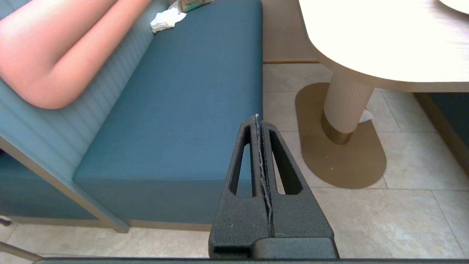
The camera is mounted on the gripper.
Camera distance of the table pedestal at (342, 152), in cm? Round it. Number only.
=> 112
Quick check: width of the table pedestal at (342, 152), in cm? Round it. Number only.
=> 38
